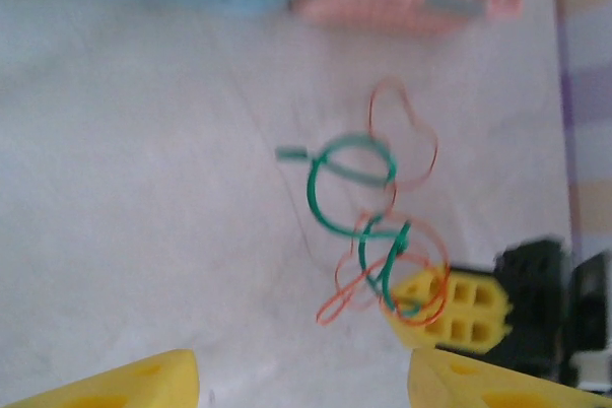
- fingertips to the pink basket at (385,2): 28.4 cm.
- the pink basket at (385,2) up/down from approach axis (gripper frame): 8.8 cm up.
